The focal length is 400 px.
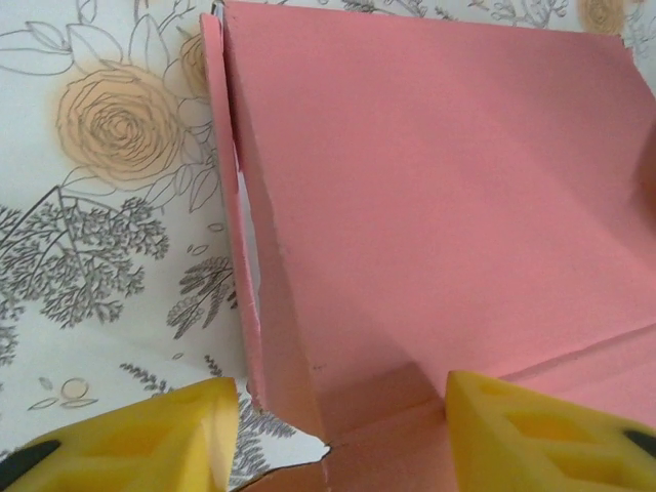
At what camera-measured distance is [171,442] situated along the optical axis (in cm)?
6.4

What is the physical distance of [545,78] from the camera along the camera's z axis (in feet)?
0.531

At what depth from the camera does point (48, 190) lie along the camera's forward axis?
0.129m

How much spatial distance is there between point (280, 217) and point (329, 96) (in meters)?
0.044

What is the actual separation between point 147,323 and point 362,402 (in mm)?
89

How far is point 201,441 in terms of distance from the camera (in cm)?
7.0

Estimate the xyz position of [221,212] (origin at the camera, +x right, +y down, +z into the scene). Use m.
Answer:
(-0.041, -0.013, 0.150)

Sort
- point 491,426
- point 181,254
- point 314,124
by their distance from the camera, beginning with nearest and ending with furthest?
point 491,426
point 314,124
point 181,254

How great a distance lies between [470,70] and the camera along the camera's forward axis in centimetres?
14.7

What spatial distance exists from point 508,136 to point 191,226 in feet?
0.390

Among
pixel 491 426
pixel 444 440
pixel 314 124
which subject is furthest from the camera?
pixel 314 124

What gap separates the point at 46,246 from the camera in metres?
0.129

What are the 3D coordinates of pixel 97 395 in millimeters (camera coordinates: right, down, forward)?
(-80, 51, 136)

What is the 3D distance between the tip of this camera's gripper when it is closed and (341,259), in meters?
0.032

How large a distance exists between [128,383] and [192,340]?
2.5cm

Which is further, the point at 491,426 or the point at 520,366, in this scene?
the point at 520,366

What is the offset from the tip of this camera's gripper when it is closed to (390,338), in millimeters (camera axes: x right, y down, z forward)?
(13, -12, 5)

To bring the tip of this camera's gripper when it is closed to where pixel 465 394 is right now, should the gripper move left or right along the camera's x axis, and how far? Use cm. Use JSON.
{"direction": "right", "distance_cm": 2.5}

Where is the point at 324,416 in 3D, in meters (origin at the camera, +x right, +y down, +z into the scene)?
(-0.002, 0.038, 0.089)

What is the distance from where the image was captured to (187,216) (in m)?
0.145

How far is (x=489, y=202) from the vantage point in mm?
126

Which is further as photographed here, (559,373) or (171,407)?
(559,373)

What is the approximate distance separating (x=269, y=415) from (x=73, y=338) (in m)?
0.076

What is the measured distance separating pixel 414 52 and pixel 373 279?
8.6cm

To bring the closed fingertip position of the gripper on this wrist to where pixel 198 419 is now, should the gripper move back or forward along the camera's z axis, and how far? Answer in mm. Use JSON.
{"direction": "back", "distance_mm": 23}

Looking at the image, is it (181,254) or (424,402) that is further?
(181,254)

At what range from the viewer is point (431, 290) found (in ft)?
0.352
